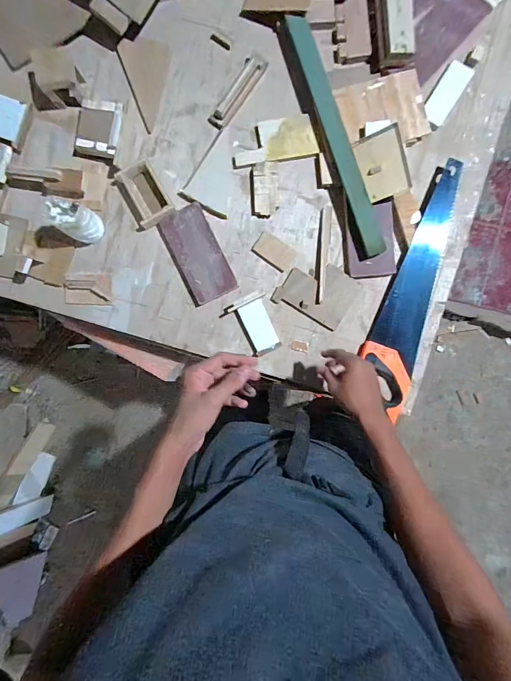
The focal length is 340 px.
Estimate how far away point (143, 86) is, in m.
0.697
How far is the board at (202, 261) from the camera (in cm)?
70.0
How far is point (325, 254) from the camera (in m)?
0.691
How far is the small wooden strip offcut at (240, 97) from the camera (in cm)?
68.6
